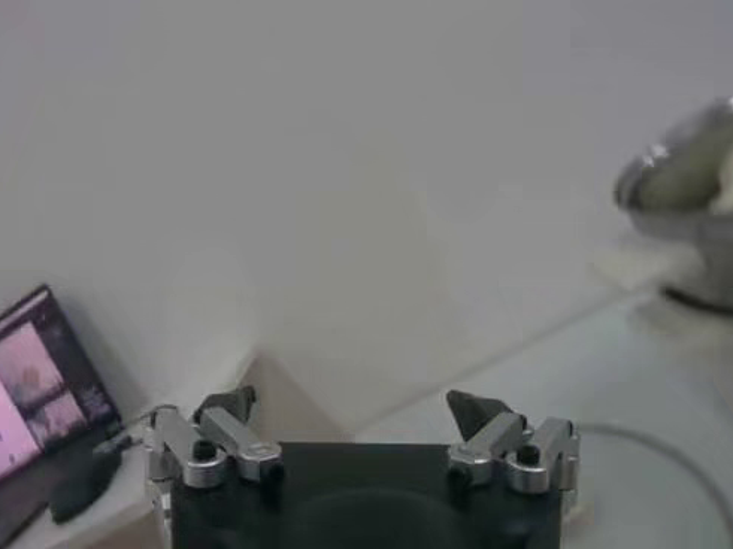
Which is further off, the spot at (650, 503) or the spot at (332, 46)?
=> The spot at (332, 46).
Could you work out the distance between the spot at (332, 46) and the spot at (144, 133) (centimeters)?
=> About 29.6 cm.
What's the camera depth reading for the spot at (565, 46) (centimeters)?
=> About 62.3 cm.
